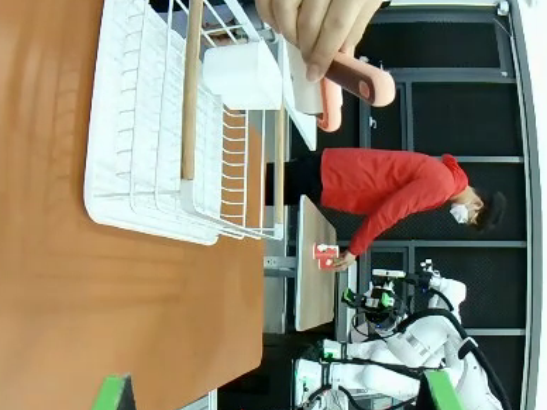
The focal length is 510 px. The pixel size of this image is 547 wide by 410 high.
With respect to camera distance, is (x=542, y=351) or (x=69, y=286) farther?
(x=542, y=351)

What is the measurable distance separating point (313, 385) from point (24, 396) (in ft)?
6.301

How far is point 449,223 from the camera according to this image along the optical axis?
190.91 inches

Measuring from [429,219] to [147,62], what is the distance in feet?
15.060

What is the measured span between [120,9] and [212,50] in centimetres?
21.5

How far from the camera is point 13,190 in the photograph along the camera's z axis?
431mm

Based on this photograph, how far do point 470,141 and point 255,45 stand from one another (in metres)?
4.724

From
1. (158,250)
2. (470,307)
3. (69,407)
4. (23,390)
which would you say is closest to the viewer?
(23,390)

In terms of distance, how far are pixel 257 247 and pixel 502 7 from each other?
5201mm

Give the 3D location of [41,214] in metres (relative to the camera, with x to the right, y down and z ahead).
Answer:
(-0.228, 0.007, 0.470)

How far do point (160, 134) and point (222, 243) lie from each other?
0.370m

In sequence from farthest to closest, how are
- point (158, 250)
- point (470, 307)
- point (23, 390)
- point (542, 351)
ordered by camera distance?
point (470, 307) → point (542, 351) → point (158, 250) → point (23, 390)

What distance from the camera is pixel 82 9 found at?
53.1cm

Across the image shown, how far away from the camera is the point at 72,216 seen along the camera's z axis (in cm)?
52.1

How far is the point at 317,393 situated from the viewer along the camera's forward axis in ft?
7.083

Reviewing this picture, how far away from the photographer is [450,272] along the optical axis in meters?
4.783

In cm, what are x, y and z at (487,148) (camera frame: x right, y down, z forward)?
(218.8, -60.4, 494.0)

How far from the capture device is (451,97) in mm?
5175

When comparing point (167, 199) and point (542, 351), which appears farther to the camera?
point (542, 351)

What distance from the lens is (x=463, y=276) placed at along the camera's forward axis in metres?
4.731

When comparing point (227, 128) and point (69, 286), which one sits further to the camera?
point (227, 128)

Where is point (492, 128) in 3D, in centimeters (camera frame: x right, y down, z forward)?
(226.2, -81.5, 494.5)

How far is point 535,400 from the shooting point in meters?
4.029
